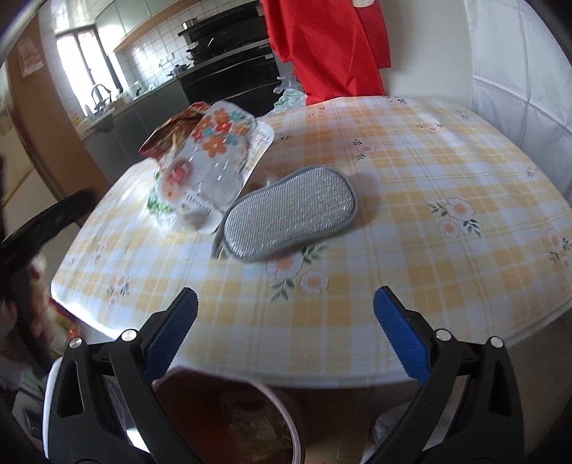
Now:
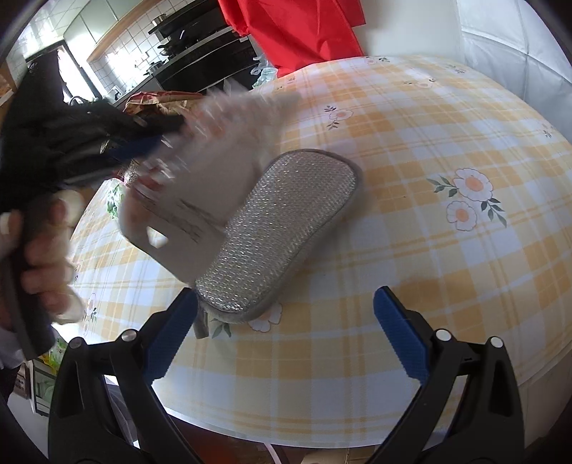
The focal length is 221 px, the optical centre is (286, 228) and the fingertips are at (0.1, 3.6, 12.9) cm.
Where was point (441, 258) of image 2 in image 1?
[430, 254]
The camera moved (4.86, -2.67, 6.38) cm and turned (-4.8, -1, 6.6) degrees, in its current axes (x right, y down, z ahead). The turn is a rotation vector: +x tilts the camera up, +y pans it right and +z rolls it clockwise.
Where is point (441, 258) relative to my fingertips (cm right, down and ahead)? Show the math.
In image 1: (430, 254)
Lens distortion: too large to triangulate
Estimated depth ≈ 11.4 cm
Right of the camera ≈ 9.8 cm
Down from the camera ≈ 1.9 cm
Offset = (right, down, depth) - fingertips = (9.8, 1.9, 11.4) - (0.1, 3.6, 12.9) = (9.7, -1.7, -1.5) cm
Would closing now pinch that exact spot? no
